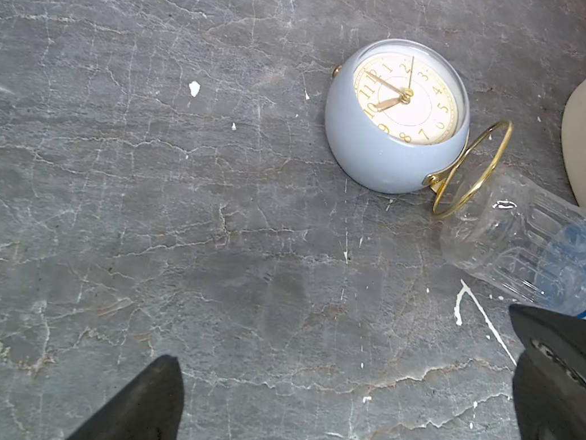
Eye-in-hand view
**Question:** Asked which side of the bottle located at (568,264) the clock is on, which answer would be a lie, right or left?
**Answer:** Right.

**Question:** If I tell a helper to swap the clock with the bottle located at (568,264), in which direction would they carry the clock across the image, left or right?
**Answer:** Right.

